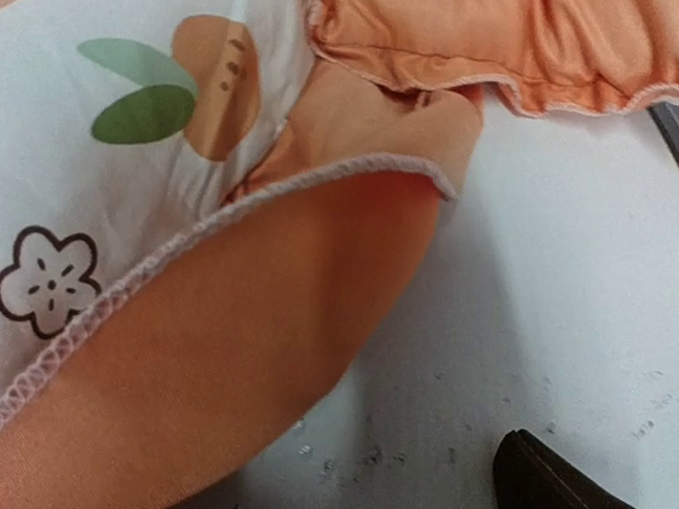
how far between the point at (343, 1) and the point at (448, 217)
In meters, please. approximately 0.084 m
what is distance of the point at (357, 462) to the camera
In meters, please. approximately 0.106 m
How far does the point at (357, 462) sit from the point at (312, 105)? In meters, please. approximately 0.108 m
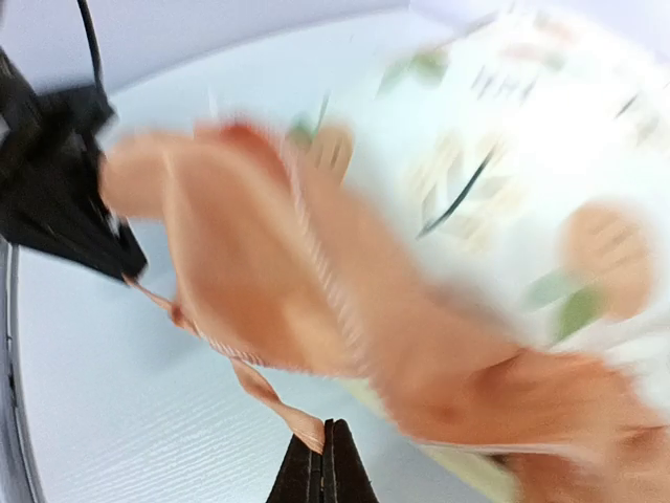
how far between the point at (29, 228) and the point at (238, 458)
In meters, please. approximately 0.170 m
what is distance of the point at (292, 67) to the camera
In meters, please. approximately 0.446 m
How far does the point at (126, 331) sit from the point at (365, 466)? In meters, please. approximately 0.187 m
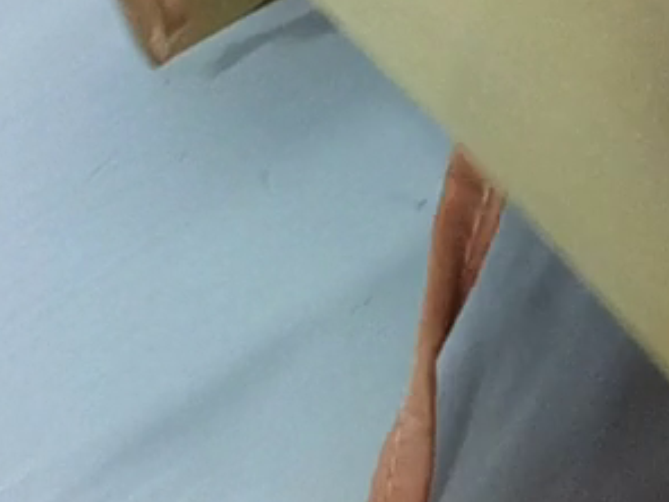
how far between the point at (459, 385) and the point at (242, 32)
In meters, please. approximately 0.081 m
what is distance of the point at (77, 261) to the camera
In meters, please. approximately 0.128 m
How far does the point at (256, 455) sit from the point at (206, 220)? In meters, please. approximately 0.041 m
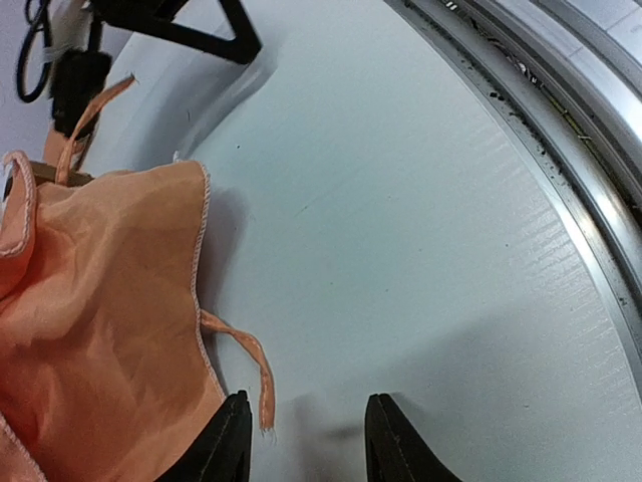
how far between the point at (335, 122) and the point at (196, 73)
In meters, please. approximately 0.167 m
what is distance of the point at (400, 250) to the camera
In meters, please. approximately 0.114 m
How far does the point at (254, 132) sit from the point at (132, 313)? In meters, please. approximately 0.110 m
